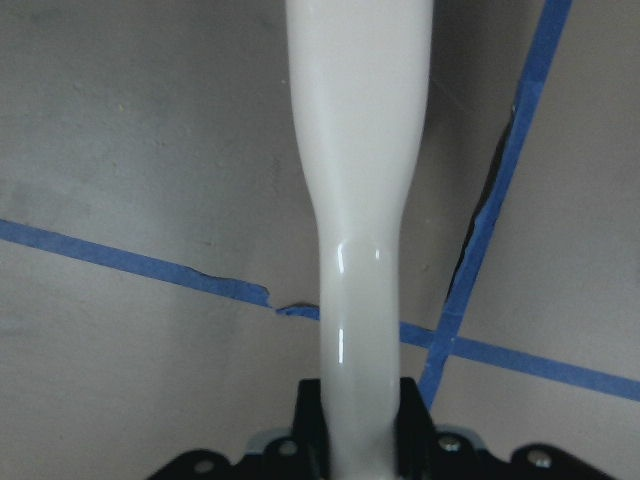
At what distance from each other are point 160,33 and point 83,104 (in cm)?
4.6

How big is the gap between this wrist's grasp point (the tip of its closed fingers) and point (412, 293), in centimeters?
6.7

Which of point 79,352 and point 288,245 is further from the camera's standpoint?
point 79,352

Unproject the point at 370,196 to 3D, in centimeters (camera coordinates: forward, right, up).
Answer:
(13.2, 1.4, 1.2)

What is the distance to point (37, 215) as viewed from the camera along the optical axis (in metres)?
0.214

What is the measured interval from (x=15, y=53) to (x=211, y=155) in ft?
0.303

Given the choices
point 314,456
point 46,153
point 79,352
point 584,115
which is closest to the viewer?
point 314,456

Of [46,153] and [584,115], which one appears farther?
[46,153]

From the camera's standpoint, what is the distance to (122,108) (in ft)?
0.649

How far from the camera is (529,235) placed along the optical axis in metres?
0.199

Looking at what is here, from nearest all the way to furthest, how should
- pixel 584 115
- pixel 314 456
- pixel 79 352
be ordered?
pixel 314 456 → pixel 584 115 → pixel 79 352

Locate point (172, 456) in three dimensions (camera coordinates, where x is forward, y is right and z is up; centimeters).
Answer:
(24.5, -7.9, -11.4)

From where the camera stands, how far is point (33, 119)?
0.663ft

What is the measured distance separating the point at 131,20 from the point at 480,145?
150 millimetres

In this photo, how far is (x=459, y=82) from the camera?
0.183 metres

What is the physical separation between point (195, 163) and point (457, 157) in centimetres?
11.1

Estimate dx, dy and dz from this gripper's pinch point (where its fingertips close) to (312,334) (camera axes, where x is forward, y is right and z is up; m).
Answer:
(0.060, -0.016, 0.013)

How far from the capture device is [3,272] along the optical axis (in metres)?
0.223

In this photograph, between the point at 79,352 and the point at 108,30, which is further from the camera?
the point at 79,352

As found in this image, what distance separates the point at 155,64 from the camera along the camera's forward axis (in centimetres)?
19.2

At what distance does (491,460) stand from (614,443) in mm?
158

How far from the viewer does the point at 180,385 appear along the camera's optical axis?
23.3 cm

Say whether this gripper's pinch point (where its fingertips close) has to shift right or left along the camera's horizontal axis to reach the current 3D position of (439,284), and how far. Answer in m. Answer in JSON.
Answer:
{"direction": "right", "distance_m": 0.041}

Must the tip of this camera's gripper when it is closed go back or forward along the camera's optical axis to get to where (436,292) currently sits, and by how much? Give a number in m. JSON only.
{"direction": "forward", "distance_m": 0.049}

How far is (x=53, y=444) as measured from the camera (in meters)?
0.249

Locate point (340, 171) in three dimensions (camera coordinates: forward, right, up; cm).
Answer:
(13.2, 0.5, 1.9)

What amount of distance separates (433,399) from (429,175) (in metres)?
0.109
